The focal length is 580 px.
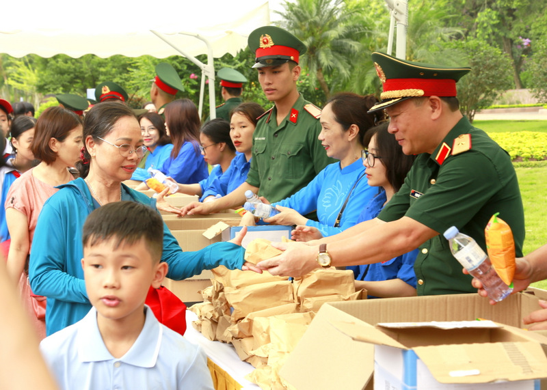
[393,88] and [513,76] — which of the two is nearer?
[393,88]

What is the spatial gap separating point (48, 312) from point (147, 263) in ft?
2.32

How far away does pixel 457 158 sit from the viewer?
7.38ft

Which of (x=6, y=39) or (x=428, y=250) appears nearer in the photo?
(x=428, y=250)

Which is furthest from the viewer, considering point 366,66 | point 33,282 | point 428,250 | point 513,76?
point 366,66

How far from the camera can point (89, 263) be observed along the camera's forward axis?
161 centimetres

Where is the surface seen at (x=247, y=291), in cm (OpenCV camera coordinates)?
(-11, 41, 247)

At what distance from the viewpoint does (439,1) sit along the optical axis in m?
21.2

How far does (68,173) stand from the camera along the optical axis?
3340 mm

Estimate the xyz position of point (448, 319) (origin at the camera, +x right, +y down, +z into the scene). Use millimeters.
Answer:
(620, 442, 2053)

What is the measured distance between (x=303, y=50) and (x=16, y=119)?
92.0 inches

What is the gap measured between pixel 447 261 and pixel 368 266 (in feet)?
2.28

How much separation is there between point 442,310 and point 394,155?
1.05 meters

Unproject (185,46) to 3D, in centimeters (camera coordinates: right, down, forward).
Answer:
(-113, -192, 748)

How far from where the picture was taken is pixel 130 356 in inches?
60.2

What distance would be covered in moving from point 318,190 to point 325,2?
77.4 ft

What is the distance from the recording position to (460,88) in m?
10.1

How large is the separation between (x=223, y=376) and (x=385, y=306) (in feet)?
2.47

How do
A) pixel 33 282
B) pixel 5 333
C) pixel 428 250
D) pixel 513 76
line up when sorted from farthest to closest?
pixel 513 76
pixel 428 250
pixel 33 282
pixel 5 333

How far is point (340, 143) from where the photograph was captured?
3336mm

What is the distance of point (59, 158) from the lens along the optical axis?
10.7ft

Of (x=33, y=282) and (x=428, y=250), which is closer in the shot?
(x=33, y=282)

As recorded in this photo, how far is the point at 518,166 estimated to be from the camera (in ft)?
22.0
